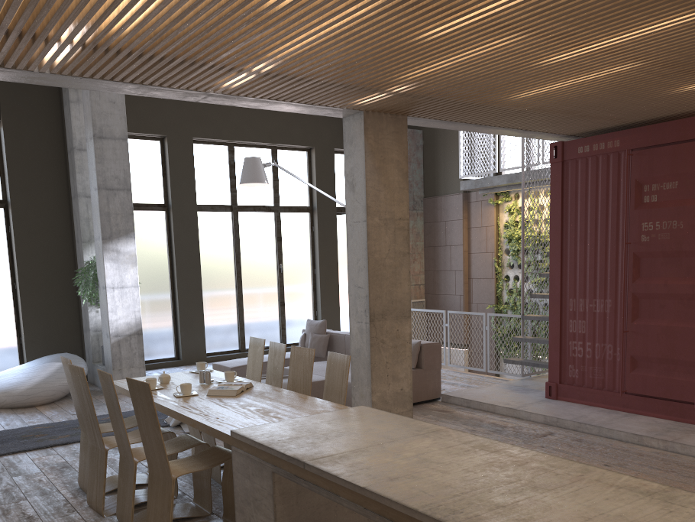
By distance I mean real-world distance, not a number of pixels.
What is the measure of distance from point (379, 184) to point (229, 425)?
3.04 meters

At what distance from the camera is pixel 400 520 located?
8.76 feet

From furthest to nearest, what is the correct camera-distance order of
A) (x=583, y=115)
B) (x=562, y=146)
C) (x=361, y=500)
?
(x=562, y=146)
(x=583, y=115)
(x=361, y=500)

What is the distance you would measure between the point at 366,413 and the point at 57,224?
28.2 ft

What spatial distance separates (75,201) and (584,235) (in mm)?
7792

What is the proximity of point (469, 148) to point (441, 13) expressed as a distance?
9.01 m

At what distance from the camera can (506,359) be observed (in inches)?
367

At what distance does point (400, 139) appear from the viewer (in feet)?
21.7

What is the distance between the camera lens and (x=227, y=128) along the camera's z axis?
13355 millimetres

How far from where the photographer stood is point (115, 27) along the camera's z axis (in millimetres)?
4043

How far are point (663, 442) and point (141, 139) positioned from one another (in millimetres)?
10019

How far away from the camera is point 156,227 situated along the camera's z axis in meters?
12.7

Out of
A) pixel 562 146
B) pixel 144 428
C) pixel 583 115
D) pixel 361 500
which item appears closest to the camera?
pixel 361 500

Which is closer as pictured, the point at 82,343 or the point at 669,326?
the point at 669,326

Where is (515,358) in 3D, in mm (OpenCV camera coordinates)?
(2366, 1372, 9342)

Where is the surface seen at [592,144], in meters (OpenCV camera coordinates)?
(2.75, -1.29, 7.82)

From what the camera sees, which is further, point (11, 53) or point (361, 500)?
point (11, 53)

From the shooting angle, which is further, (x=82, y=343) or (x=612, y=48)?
(x=82, y=343)

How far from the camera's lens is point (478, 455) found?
10.8 ft

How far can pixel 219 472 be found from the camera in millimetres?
5585

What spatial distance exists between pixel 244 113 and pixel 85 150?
3.58 m

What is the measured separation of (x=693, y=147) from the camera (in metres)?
6.87

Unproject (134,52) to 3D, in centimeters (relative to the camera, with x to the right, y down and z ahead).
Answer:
(-134, -130, 443)
